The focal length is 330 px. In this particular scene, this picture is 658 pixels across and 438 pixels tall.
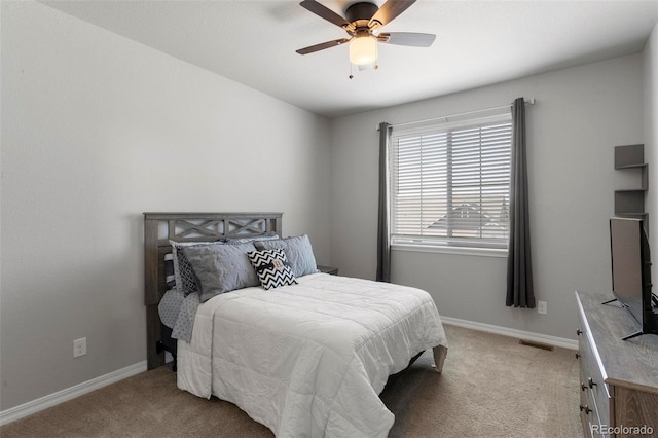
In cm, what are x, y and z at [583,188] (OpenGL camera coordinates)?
(233, 28, -301)

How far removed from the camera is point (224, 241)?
311 centimetres

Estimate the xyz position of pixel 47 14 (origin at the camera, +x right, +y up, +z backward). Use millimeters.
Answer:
(-1841, 1336, -2152)

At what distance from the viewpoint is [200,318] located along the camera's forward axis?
2.26 metres

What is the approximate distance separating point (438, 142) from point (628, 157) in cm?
170

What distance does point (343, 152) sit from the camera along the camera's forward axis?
4.58 meters

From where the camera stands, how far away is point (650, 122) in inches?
97.1

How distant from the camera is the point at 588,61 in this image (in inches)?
114

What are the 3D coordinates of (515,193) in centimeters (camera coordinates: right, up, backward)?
(184, 25, -325)

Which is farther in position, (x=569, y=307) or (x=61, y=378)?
(x=569, y=307)

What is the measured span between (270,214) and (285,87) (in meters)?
1.38

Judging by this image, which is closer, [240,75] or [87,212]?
[87,212]

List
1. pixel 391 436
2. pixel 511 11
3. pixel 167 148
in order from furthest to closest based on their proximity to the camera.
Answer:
pixel 167 148 > pixel 511 11 > pixel 391 436

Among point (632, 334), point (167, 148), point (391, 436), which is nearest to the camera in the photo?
point (632, 334)

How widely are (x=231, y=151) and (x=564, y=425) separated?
132 inches

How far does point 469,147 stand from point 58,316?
3.95 metres

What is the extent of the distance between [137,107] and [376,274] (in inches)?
122

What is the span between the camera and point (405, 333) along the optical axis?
2.13 metres

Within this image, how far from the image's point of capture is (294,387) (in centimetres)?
167

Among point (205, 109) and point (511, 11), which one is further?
point (205, 109)

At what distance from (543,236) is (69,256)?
3.98m

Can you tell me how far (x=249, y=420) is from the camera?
198cm

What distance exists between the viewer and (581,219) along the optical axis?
9.89 feet
